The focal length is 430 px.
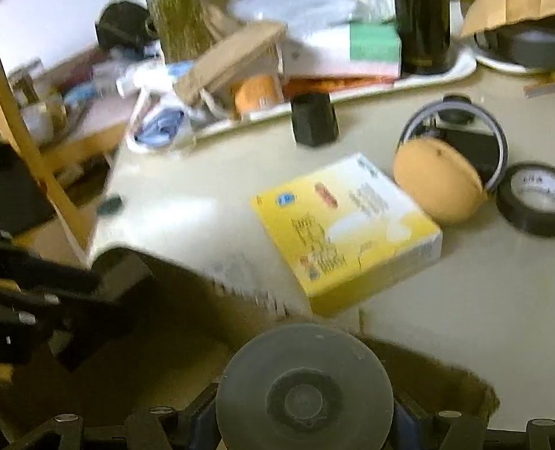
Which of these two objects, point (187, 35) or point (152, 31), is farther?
point (152, 31)

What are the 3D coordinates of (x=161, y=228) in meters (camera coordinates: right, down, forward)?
(-0.108, 0.001, 0.392)

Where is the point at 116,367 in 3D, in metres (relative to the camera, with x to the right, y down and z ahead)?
(-0.113, 0.095, 0.270)

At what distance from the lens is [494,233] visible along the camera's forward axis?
29.7cm

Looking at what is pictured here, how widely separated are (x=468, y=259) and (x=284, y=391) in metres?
0.220

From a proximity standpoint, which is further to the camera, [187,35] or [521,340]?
[187,35]

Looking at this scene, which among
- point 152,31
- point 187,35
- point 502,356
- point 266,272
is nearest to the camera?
point 502,356

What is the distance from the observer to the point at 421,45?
45.8 centimetres

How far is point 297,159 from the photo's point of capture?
41.7 centimetres

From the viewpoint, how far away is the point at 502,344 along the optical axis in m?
0.233

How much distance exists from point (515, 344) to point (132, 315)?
226 mm

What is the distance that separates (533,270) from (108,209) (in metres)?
0.396

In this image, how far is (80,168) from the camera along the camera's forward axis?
3.065ft

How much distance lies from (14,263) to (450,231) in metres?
0.295

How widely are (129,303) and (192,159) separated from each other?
10.86 inches

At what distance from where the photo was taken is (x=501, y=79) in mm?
459

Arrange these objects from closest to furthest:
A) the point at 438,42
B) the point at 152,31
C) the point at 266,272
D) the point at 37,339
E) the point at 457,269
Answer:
1. the point at 37,339
2. the point at 457,269
3. the point at 266,272
4. the point at 438,42
5. the point at 152,31

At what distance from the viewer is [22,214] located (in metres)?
0.559

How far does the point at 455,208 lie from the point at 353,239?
0.073m

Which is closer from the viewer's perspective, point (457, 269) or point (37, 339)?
point (37, 339)

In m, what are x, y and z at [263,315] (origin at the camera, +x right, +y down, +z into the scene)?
(-0.007, 0.044, 0.209)

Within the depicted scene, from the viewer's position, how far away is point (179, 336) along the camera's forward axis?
0.284 m

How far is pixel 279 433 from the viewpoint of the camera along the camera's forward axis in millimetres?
106
